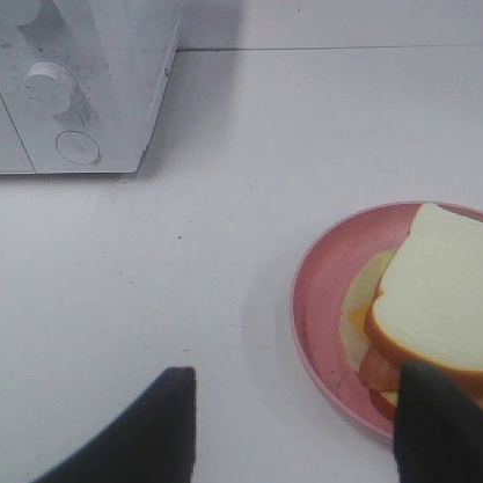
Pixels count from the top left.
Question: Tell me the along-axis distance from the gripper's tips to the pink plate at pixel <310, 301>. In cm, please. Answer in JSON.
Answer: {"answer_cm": 29.4}

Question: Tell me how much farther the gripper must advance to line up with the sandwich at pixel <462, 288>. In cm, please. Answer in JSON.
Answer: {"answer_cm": 24.3}

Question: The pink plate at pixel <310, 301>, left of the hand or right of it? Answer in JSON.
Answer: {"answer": "right"}

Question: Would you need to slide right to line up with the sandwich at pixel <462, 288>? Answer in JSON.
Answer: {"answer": true}

